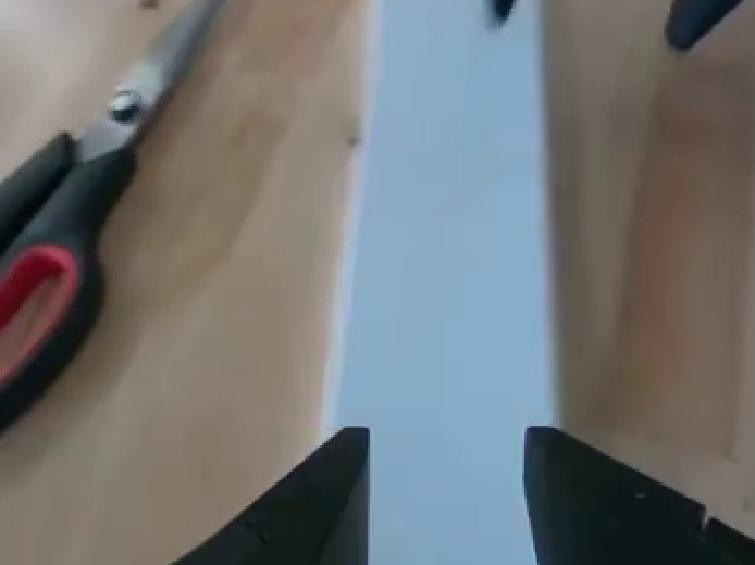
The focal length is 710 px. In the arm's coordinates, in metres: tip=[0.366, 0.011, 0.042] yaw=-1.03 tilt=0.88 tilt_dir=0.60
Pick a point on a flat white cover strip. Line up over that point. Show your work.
Flat white cover strip: at (436, 268)
Where the gripper would land: (441, 540)
Error right in the image ≈ 0.001 m
Error up in the image ≈ 0.070 m
Image right, in the arm's axes = (cos(yaw), sin(yaw)) = (cos(-1.03), sin(-1.03)) = (0.515, -0.857)
Image up, in the arm's axes = (-sin(yaw), cos(yaw)) = (0.857, 0.515)
Move = error right × image right + error up × image up = 0.001 × (0.515, -0.857) + 0.070 × (0.857, 0.515) = (0.061, 0.035) m
Target = tip + move = (0.366, 0.011) + (0.061, 0.035) = (0.427, 0.046) m
Distance to move = √(0.061² + 0.035²) = 0.070 m
Lined up to begin with (within 0.02 m)? 0.070 ≥ 0.02, so no
